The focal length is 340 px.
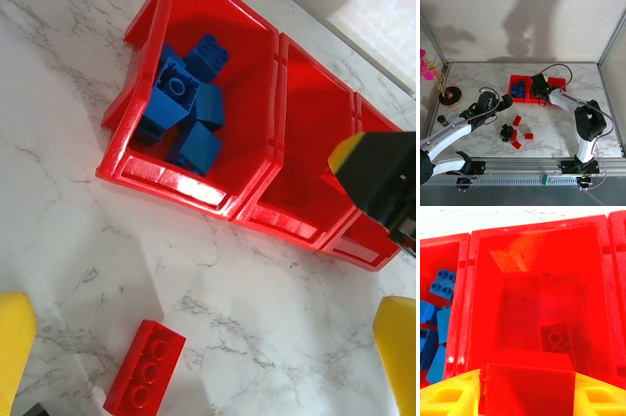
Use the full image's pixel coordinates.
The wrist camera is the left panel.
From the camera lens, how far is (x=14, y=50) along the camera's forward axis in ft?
0.807

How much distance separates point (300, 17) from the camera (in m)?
0.503

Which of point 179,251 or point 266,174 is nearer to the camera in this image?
point 266,174

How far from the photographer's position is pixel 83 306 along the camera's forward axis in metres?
0.239

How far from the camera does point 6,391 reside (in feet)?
0.269

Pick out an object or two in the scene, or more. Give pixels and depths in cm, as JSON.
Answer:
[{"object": "long red brick", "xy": [146, 366], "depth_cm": 23.5}]

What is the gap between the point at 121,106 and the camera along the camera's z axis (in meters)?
0.243

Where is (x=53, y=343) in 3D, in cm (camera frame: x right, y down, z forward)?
(-10.3, 9.0, 22.2)

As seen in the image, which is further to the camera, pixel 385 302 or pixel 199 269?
pixel 199 269

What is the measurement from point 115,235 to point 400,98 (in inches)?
25.87

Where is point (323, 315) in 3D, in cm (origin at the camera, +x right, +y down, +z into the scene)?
(13.3, 12.3, 39.2)

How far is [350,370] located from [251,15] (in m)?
0.399

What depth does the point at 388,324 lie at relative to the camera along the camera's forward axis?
0.092 metres

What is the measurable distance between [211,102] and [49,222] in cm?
17.1

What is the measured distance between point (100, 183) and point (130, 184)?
0.033m

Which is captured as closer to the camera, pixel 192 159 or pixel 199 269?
pixel 192 159

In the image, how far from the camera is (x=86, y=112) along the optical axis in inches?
10.63

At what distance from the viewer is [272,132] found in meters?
0.279
